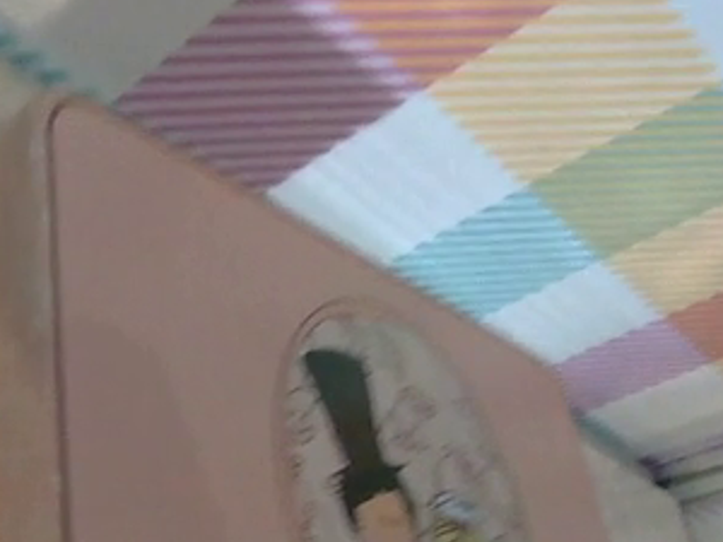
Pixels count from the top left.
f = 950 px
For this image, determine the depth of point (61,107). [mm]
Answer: 183 mm
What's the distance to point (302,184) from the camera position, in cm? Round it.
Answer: 43 cm
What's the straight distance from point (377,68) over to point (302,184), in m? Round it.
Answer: 0.07 m
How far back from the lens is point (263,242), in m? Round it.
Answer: 0.22 m
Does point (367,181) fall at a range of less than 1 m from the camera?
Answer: yes
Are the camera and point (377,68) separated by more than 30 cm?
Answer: yes
